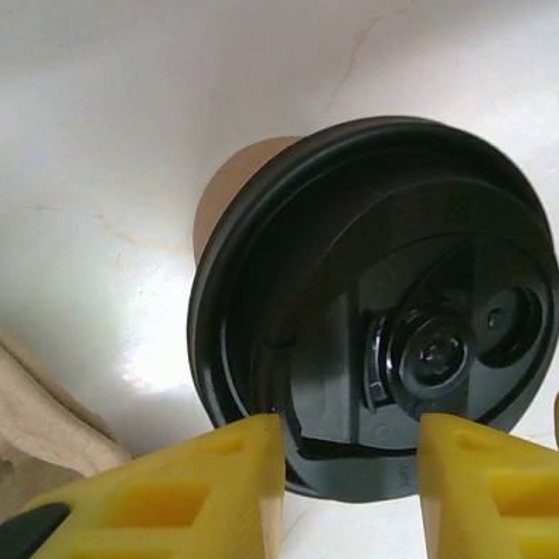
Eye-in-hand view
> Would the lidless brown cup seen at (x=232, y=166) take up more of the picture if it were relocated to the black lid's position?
yes
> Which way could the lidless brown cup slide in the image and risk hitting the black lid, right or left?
right
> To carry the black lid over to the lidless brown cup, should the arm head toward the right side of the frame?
no
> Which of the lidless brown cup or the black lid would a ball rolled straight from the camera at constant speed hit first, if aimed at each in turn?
the black lid
